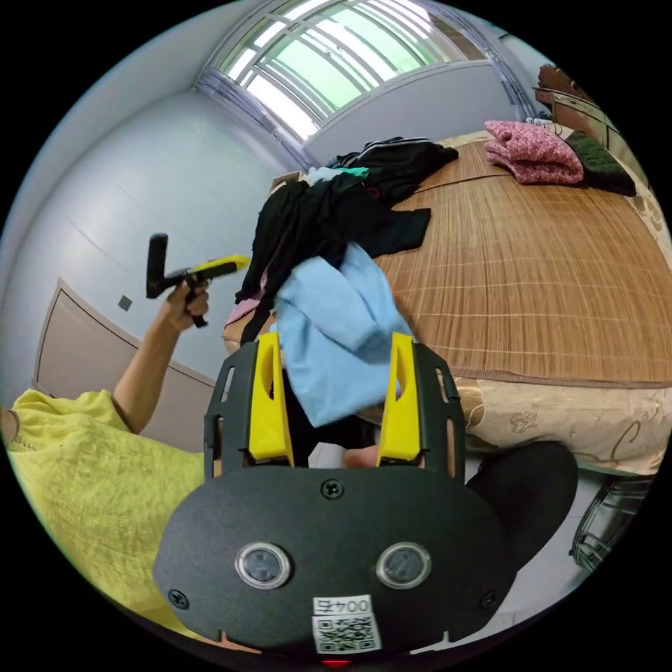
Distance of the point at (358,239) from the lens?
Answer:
22.2 inches
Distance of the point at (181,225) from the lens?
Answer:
43.9 inches
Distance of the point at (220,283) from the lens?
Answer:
58.0 inches
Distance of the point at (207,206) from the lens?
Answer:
49.1 inches
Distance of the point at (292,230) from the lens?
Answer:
23.9 inches
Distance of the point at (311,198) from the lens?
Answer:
22.2 inches
